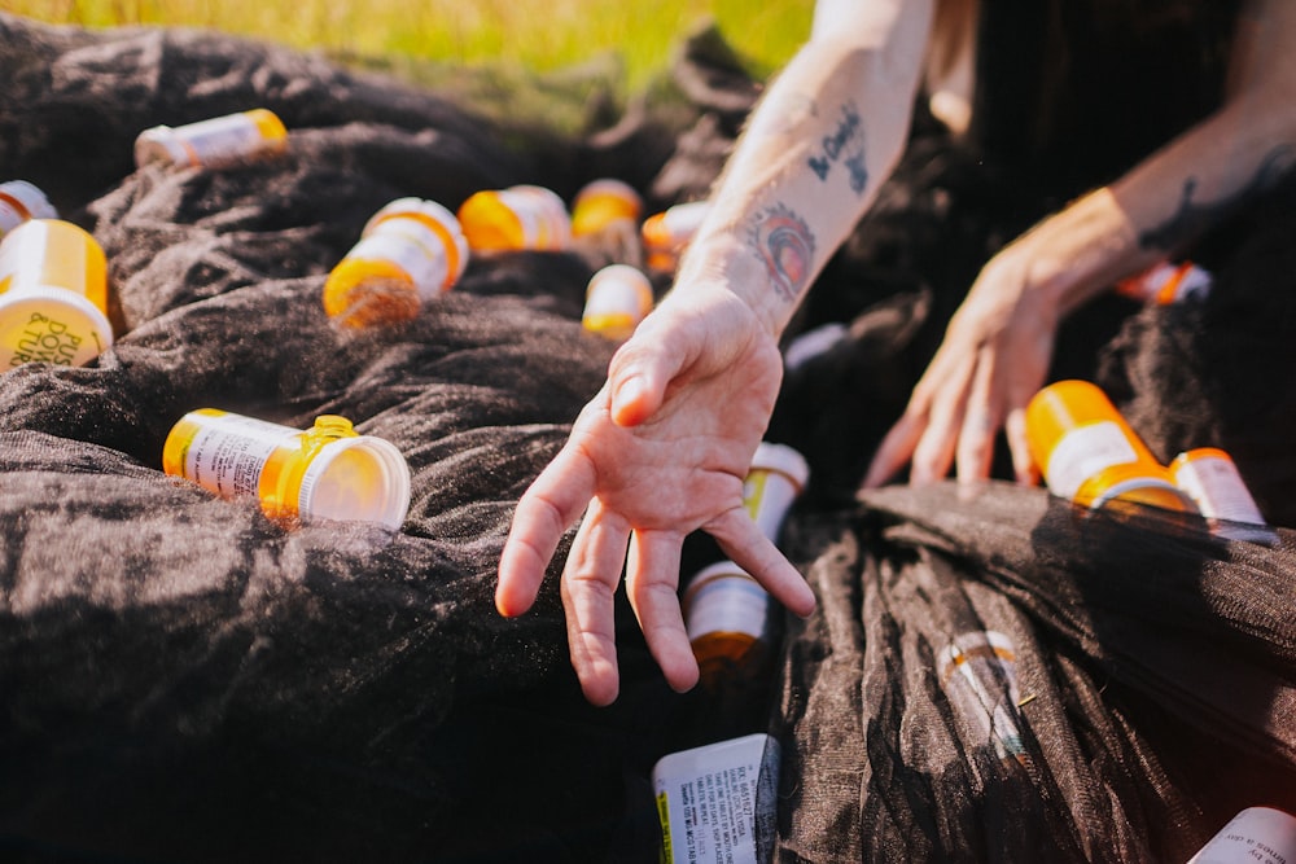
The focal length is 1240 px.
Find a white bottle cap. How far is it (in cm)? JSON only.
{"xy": [357, 483], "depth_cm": 40.8}
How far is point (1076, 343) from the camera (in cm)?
55.3
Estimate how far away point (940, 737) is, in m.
0.379
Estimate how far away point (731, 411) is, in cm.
42.5
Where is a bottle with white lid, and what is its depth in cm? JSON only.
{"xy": [292, 468], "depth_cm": 39.6}
